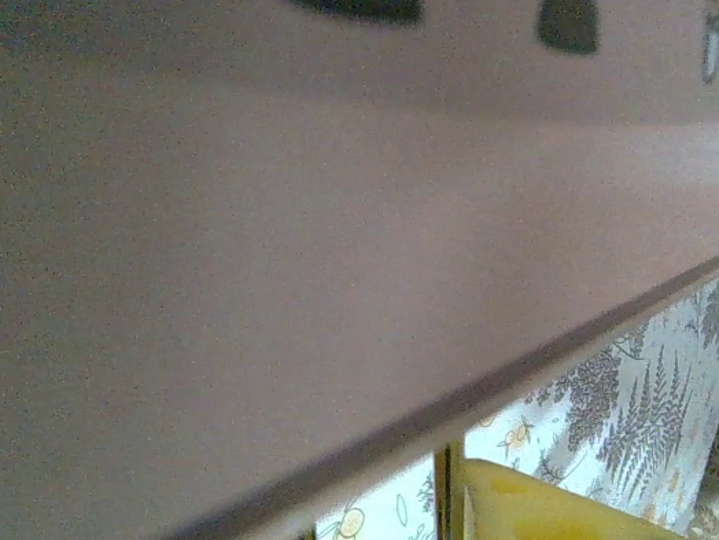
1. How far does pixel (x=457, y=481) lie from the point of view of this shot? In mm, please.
80 millimetres.
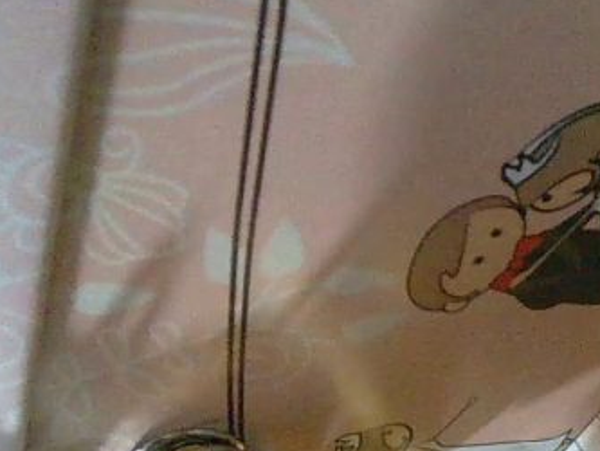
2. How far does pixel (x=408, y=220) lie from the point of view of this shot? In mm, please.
60 millimetres.
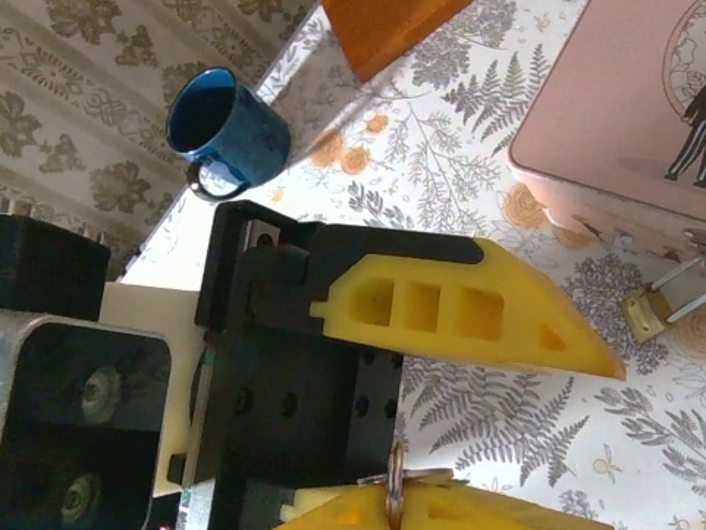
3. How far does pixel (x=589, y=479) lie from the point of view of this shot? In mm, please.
333 millimetres.
